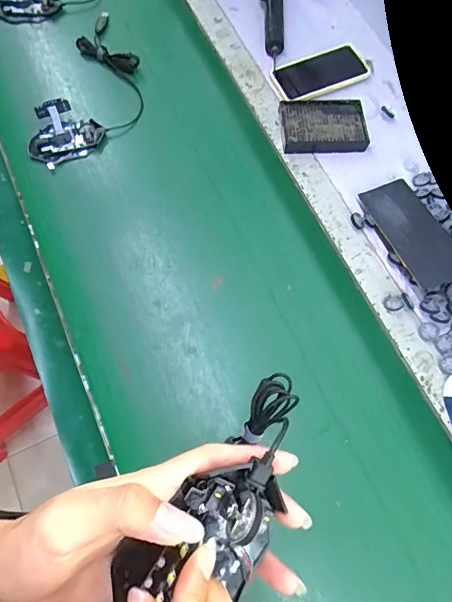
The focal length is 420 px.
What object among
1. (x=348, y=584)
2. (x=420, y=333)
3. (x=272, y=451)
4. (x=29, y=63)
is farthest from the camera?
(x=29, y=63)

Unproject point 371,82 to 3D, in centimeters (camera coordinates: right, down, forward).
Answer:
(24.4, -36.8, 70.9)

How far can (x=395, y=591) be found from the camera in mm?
478

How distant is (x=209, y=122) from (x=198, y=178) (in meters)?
0.11

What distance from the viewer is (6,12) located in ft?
2.40

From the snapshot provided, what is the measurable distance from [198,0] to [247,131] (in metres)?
0.32

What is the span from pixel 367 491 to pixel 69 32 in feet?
2.79

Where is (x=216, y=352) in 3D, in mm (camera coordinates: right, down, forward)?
(-13, 70, 571)

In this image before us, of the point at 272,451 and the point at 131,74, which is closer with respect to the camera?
the point at 272,451

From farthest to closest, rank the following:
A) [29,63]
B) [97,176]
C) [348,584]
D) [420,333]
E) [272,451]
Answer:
[29,63] > [97,176] > [420,333] > [348,584] > [272,451]

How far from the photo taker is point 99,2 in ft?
2.48

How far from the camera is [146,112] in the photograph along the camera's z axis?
0.69 m

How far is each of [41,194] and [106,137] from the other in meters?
0.14

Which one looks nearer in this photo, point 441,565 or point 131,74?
point 441,565

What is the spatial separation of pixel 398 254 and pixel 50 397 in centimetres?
53.0

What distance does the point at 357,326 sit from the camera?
1.916 feet

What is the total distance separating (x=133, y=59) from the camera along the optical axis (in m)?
0.70

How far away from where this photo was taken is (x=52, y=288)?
594 mm

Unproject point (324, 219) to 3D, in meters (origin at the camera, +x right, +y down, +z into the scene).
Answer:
(0.150, -0.123, 0.638)

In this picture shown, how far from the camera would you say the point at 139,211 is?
61.7 cm

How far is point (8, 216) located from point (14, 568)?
549mm

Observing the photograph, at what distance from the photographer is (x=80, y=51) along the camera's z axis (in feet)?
2.31
